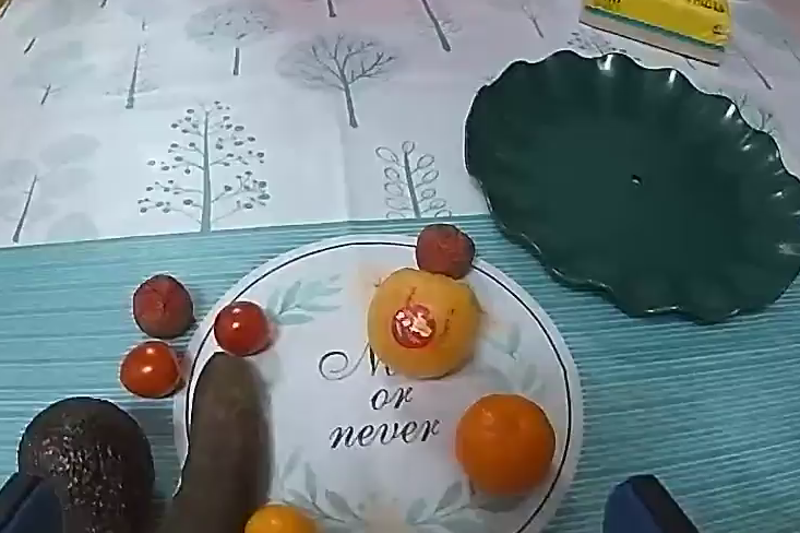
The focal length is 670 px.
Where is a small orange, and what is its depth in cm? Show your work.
Pixel: (502, 434)
Opposite edges: (505, 394), (505, 495)
Span in pixels = 495 − 394 = 101 px
Actual span ≈ 4.3 cm
Distance from the camera = focal length × actual span / span in pixels = 670 × 4.3 / 101 = 28.5 cm
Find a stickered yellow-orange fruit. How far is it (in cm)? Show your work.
Pixel: (424, 320)
Opposite edges: (367, 312), (476, 337)
Span in pixels = √((476 − 367)² + (337 − 312)²) = 112 px
Actual span ≈ 5.1 cm
Distance from the camera = focal length × actual span / span in pixels = 670 × 5.1 / 112 = 30.5 cm
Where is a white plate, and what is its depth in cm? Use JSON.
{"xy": [362, 439], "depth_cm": 30.9}
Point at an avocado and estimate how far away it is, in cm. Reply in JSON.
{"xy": [90, 449], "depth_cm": 25.1}
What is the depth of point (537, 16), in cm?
53.4
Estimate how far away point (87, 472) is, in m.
0.246
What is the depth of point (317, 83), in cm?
47.5
